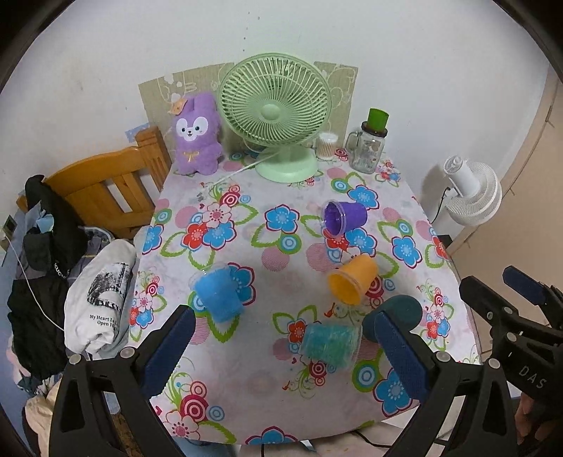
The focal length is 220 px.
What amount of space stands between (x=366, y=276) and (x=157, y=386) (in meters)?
0.333

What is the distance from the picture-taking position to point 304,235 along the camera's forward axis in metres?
0.447

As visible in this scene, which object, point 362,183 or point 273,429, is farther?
point 362,183

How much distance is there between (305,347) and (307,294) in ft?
0.363

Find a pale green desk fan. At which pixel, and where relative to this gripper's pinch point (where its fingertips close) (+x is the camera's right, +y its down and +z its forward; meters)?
(274,105), offset (-0.015, -0.280, 0.193)

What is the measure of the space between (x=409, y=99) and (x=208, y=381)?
0.892 meters

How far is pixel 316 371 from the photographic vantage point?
0.303 meters

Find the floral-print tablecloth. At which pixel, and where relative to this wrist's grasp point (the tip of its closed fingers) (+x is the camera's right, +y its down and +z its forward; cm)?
[246,401], offset (-5.7, 21.2, 14.2)

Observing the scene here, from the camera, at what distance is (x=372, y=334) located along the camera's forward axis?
31.4 cm

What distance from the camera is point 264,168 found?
54.6 cm

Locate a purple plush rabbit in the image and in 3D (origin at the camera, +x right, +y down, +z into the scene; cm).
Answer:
(196, 135), at (-22.1, -27.8, 46.7)

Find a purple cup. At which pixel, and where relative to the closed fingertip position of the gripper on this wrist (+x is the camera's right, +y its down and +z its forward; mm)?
(344, 217), offset (114, -86, 260)

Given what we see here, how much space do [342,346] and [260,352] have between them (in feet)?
0.442

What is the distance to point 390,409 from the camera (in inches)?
10.02

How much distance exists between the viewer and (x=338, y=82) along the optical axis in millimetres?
461

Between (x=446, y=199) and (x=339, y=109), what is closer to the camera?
(x=339, y=109)

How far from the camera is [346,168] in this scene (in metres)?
0.581

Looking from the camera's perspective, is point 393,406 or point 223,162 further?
point 223,162

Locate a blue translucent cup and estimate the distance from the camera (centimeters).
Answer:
(218, 294), 31.7 centimeters

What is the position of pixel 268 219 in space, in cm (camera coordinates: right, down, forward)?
(-3.2, -5.6, 47.0)

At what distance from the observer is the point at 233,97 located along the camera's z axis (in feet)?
1.038

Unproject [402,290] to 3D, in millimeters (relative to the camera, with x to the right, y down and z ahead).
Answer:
(238, 92, 378)
